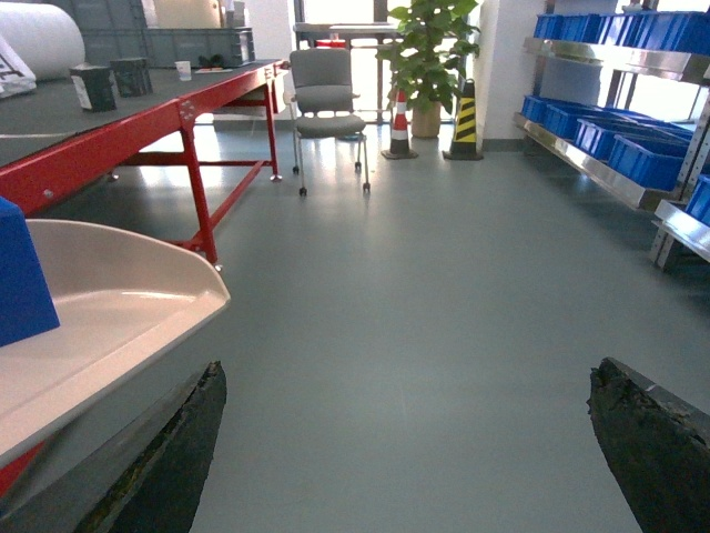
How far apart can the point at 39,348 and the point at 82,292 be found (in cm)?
5.9

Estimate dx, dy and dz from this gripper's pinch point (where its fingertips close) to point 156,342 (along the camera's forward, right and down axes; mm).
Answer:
(158, -129, 17)

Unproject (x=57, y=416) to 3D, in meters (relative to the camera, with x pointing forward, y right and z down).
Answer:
(0.208, -0.144, 0.067)

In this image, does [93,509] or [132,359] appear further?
[132,359]

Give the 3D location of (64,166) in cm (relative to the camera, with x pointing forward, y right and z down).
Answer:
(108.2, -72.8, -26.8)

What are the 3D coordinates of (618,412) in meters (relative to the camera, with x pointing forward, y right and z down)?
(0.088, 0.051, 0.027)

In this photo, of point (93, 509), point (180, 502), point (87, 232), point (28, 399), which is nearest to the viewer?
point (93, 509)

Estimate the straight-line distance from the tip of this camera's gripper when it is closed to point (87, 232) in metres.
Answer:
0.30

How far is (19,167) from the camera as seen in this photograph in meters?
0.95

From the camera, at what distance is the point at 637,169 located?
2.17m

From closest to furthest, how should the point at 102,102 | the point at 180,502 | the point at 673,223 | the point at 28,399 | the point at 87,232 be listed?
the point at 180,502 < the point at 28,399 < the point at 87,232 < the point at 102,102 < the point at 673,223

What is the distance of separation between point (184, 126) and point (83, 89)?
1.292ft

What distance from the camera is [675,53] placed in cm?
185.1

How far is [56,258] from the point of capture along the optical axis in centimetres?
31.2

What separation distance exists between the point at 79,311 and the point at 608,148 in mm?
2815

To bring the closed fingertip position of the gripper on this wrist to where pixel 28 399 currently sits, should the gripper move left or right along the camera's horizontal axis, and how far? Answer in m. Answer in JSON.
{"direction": "left", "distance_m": 0.183}

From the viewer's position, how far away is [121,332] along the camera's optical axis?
11.08 inches

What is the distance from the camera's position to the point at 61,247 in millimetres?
313

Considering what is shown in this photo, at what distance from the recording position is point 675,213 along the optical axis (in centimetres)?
186.0

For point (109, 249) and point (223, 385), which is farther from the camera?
point (109, 249)

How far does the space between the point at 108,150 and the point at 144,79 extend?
0.76 m

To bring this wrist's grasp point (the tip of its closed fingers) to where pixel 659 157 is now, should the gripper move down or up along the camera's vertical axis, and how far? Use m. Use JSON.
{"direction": "up", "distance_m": 0.578}

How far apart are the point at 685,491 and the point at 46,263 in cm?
36.5

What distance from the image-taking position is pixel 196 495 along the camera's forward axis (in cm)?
8.9

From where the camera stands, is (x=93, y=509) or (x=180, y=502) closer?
(x=93, y=509)

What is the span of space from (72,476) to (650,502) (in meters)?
0.10

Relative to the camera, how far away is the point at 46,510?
0.06 m
